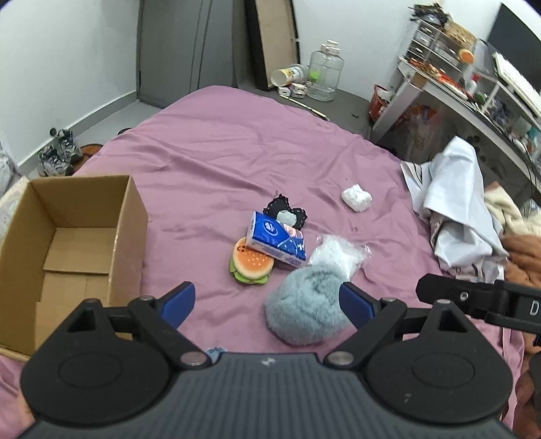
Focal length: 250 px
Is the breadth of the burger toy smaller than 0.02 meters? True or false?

False.

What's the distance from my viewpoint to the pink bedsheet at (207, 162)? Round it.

0.40 meters.

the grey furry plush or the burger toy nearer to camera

The grey furry plush.

